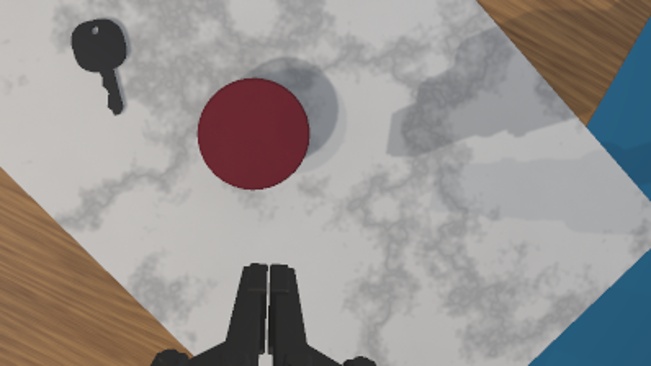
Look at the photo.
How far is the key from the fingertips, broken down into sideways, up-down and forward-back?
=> left by 8.6 centimeters, up by 6.9 centimeters, forward by 10.8 centimeters
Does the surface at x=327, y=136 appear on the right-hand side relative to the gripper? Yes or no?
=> yes
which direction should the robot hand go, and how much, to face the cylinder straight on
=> left by 0.8 centimeters, up by 3.3 centimeters
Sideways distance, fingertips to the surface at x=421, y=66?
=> right by 7.9 centimeters
